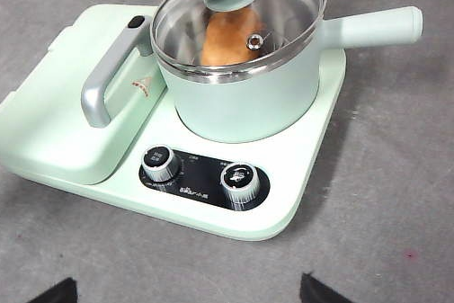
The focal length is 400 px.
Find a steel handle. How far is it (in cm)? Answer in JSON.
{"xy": [136, 36], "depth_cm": 42.2}
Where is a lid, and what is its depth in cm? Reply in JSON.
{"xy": [211, 39], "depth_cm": 36.7}
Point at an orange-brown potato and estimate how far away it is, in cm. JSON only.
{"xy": [229, 28], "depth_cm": 36.5}
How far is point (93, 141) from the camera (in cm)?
40.9
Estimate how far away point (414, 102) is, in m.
0.443
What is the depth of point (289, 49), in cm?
32.8
